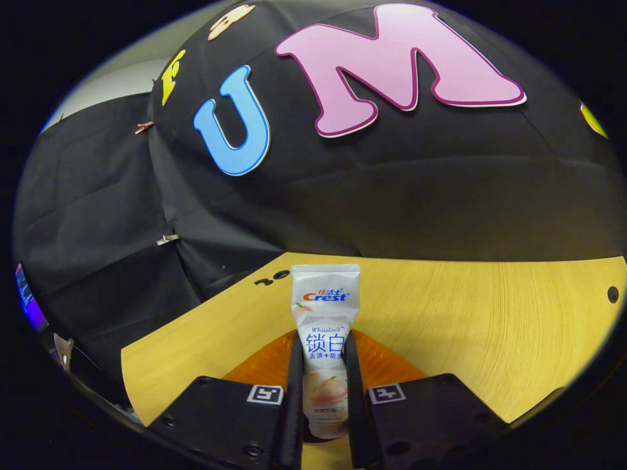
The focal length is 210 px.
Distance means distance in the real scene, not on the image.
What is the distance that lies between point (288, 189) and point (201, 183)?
1.442ft

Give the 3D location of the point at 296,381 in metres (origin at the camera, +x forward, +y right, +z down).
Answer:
(0.074, -0.009, 0.076)

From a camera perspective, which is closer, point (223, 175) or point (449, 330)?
point (449, 330)

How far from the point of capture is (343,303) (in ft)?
0.431

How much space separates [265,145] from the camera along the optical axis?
1.402ft

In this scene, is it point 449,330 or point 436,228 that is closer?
point 449,330

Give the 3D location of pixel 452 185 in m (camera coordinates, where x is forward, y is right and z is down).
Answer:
(0.269, 0.215, -0.090)

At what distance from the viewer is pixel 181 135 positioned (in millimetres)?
603

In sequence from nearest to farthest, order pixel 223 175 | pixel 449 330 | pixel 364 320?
pixel 449 330 < pixel 364 320 < pixel 223 175

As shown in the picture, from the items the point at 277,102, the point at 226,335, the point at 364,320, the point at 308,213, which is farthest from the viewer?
the point at 308,213

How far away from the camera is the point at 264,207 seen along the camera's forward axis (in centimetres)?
58.4

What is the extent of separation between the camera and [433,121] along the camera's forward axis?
22.4cm

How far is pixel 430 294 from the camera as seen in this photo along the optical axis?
0.997 ft

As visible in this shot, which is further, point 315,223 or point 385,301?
point 315,223

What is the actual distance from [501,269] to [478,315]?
0.135 meters

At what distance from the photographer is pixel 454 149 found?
23.0 centimetres

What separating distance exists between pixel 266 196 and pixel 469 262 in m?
0.513

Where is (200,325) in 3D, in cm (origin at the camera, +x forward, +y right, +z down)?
(44.7, -29.9, 26.4)

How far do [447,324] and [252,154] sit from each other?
1.809 ft

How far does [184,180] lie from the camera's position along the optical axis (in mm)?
770

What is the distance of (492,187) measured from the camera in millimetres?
224

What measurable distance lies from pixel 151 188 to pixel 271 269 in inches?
31.11

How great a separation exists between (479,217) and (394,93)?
25.9cm
